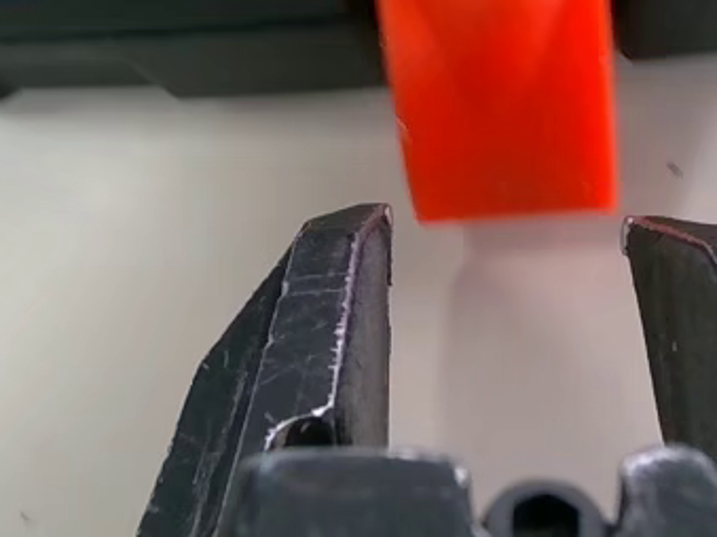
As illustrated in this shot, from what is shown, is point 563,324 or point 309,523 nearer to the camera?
point 309,523

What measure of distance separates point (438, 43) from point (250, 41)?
0.097ft

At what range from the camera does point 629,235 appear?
0.11 m

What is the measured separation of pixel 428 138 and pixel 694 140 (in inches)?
1.75

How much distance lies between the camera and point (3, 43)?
0.405 ft

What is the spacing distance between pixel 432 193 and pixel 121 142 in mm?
70

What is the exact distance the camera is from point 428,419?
0.400ft

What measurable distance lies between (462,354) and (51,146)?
0.09 m

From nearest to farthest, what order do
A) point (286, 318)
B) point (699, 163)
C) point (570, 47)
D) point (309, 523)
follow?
1. point (309, 523)
2. point (286, 318)
3. point (570, 47)
4. point (699, 163)

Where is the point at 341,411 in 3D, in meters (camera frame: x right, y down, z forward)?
(-0.001, 0.010, 0.063)

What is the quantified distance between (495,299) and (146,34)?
0.06m

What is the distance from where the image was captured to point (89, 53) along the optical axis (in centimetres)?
12.4

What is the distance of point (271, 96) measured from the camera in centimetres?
14.5

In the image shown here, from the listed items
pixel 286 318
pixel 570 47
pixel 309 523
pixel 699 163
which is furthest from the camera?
pixel 699 163

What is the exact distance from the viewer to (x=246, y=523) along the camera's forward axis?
0.05 metres

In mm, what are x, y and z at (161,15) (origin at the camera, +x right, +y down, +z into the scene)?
(-26, -33, 111)

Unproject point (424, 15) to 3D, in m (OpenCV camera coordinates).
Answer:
(0.008, -0.030, 0.096)

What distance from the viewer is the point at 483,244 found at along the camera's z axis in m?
0.13

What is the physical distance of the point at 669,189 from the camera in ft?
0.39

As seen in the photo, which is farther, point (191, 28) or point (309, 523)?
point (191, 28)

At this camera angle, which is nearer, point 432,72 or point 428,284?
point 432,72

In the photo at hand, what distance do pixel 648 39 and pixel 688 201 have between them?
0.082 ft

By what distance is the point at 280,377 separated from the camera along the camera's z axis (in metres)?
0.07
